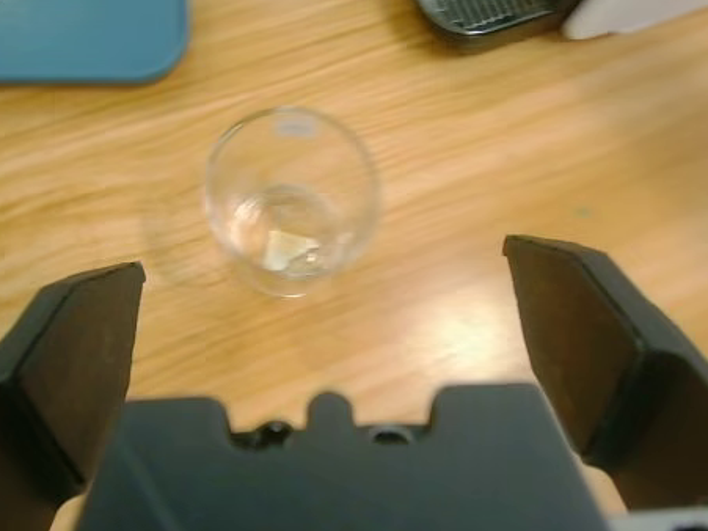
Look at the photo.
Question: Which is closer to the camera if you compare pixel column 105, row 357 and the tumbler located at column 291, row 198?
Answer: pixel column 105, row 357

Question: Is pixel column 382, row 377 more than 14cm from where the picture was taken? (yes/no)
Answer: yes

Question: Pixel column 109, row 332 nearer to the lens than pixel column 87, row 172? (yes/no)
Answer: yes

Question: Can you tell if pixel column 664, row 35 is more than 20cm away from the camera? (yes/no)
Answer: yes

